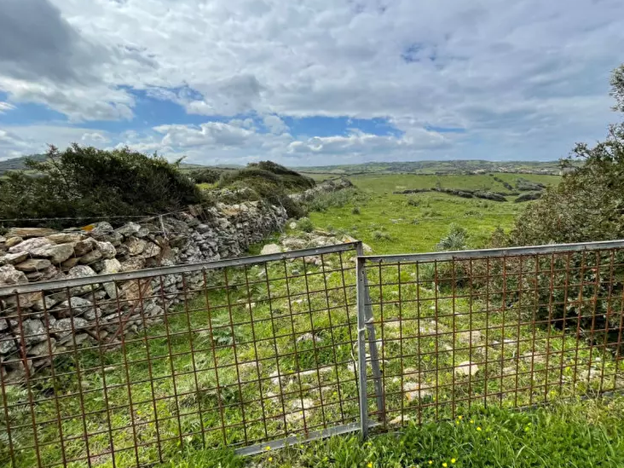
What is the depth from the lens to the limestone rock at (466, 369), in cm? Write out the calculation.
Opposite edges: (454, 368), (478, 368)
Real size across the line of sight ≈ 31.3 cm
Size in the image = 478 − 454 = 24 px
Focal length ≈ 330 px
Distance from the camera = focal length × real size / size in the image = 330 × 31.3 / 24 = 430.4 cm
